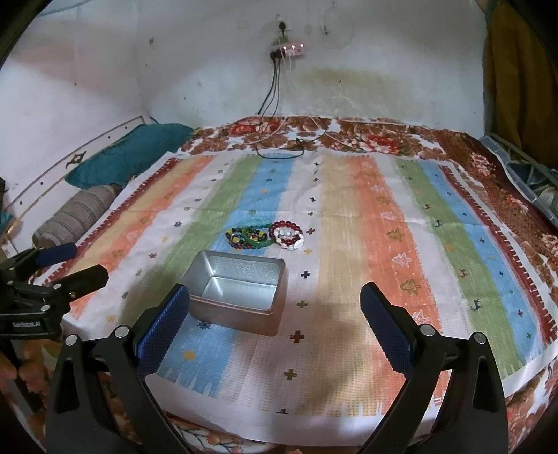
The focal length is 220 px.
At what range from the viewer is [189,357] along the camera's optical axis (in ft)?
0.791

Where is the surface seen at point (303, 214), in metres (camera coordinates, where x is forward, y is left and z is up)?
(0.485, -0.056, 0.031)

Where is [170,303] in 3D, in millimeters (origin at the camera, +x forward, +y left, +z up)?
(86, 50, -35)

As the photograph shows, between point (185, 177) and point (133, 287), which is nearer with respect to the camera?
point (133, 287)

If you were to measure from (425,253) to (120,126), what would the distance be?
149.1 centimetres

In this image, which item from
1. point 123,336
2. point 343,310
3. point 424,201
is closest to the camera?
point 123,336

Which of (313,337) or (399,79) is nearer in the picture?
(313,337)

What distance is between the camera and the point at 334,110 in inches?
36.75

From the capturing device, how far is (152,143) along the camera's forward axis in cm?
85.2

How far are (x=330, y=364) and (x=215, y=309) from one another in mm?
166

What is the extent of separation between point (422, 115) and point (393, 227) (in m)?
0.852

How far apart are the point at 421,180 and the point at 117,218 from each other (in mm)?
1019

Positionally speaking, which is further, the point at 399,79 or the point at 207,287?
the point at 399,79

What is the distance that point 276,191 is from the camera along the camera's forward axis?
58.7 cm

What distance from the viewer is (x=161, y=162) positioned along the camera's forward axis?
0.854 metres

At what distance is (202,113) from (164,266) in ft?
3.349

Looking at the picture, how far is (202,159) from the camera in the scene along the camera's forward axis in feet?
2.766

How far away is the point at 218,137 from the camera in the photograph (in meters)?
0.987

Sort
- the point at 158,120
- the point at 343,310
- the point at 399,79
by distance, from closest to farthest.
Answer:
1. the point at 343,310
2. the point at 399,79
3. the point at 158,120

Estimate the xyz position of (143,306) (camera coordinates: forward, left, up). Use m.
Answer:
(0.308, 0.239, -0.139)

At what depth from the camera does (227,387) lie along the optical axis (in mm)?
205

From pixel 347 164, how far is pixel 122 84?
138.3cm

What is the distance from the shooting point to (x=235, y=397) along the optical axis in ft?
0.634
